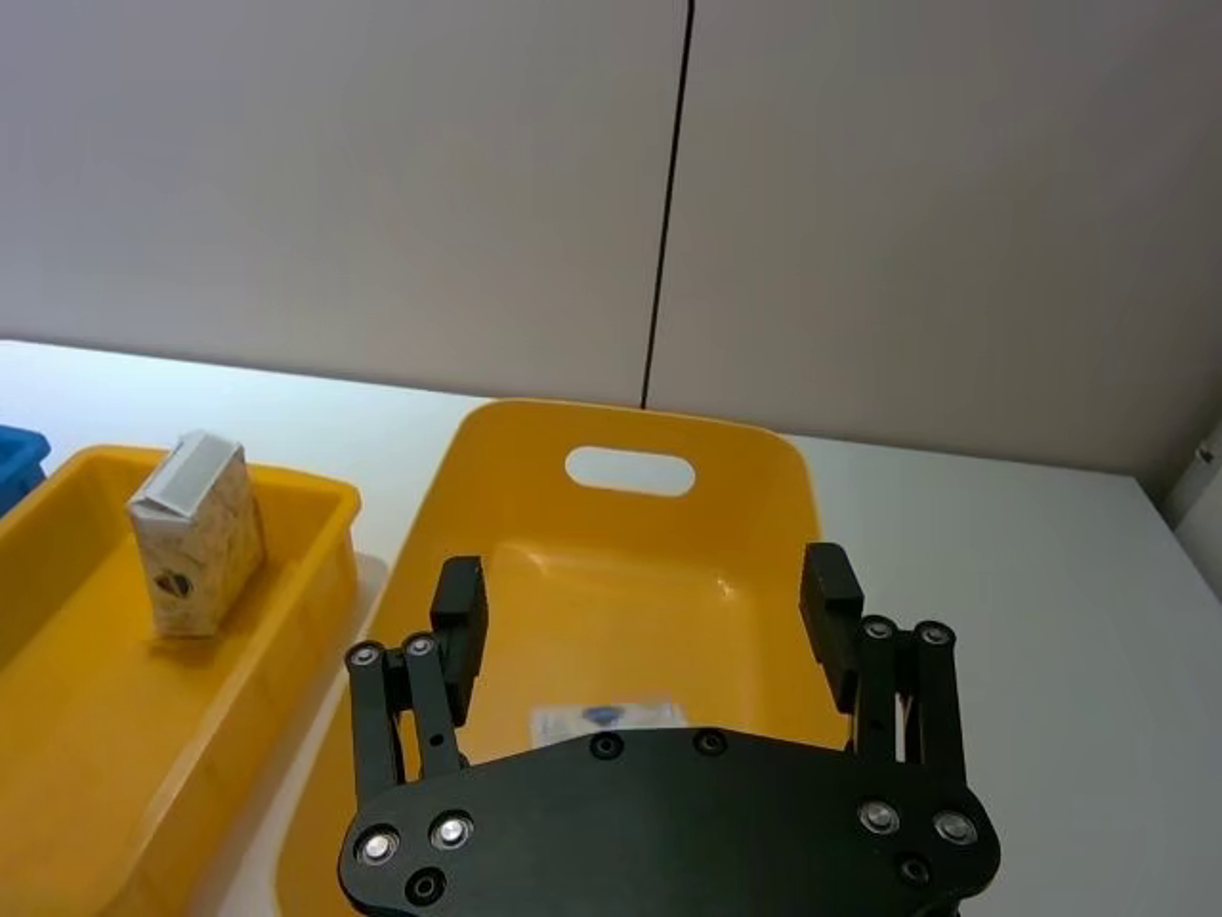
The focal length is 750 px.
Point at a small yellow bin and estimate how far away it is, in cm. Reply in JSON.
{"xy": [625, 597], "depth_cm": 49.3}
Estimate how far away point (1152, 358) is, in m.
0.582
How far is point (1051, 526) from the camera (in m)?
0.602
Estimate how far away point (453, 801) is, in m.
0.112
